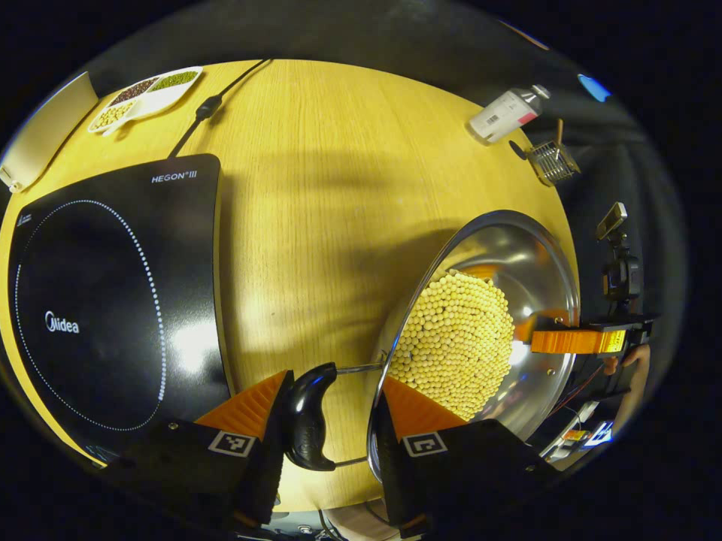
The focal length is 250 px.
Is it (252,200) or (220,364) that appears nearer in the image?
(220,364)

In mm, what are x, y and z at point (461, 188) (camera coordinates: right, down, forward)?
(124, -112, 258)

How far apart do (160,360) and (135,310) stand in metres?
0.037

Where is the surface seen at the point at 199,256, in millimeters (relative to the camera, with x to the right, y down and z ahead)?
(-90, -10, 114)

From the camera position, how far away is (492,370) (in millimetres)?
206

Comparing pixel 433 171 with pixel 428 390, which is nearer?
pixel 428 390

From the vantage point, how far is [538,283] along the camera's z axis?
0.207 meters

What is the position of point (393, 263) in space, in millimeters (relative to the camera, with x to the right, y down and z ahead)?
(28, -7, 205)

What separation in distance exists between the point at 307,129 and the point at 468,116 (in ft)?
1.063

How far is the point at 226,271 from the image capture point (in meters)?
0.156

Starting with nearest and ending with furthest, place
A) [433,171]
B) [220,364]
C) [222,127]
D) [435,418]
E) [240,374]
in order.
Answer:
[435,418], [220,364], [240,374], [222,127], [433,171]

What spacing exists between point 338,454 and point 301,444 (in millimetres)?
127

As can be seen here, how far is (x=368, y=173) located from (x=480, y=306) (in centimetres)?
18.0

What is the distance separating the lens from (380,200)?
214mm

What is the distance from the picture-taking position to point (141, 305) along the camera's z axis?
94 millimetres

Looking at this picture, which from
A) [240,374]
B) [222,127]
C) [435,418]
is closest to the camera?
[435,418]

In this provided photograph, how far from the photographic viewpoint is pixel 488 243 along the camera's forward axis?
18.4 centimetres

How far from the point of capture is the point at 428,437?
0.063 m

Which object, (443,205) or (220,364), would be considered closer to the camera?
(220,364)

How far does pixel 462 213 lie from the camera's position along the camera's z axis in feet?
0.819

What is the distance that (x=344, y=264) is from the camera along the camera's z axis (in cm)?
19.0

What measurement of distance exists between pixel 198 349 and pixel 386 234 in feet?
0.574

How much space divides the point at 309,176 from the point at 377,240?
88 millimetres
